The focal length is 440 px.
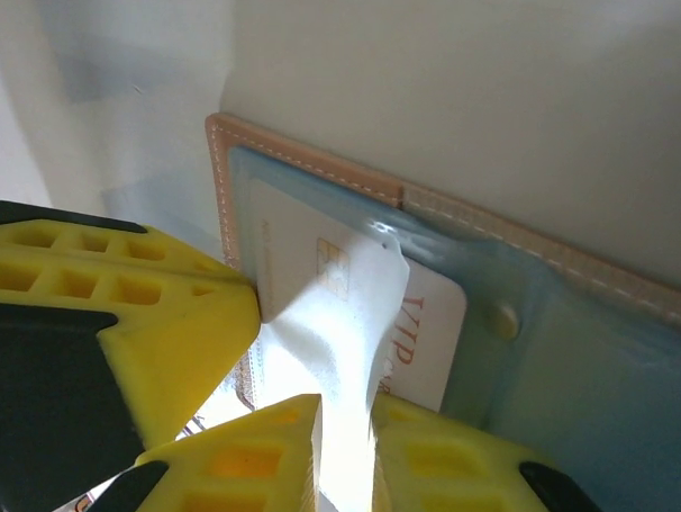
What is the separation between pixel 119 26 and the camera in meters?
0.12

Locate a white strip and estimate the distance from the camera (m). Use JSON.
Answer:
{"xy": [350, 313], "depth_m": 0.091}

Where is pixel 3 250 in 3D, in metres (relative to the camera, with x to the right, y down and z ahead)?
(-0.074, -0.001, 0.095)

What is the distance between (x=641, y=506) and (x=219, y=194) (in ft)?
0.35

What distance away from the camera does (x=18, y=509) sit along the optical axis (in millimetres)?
93

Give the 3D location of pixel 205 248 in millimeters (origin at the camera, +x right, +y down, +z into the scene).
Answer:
(-45, -3, 147)

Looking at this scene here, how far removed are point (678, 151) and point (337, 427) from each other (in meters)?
0.09

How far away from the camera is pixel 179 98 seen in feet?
0.38

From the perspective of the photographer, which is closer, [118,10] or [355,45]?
[355,45]

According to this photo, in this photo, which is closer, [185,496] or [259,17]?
[185,496]

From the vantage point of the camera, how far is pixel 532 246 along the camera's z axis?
6.3 cm

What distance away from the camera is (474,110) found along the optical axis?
0.06 meters

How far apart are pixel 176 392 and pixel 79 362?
2.1cm

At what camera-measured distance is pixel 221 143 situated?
0.352 feet

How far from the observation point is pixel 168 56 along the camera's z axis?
0.11 metres

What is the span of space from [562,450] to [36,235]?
122 mm

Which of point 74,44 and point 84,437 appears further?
point 74,44

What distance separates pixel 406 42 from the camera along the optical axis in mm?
64
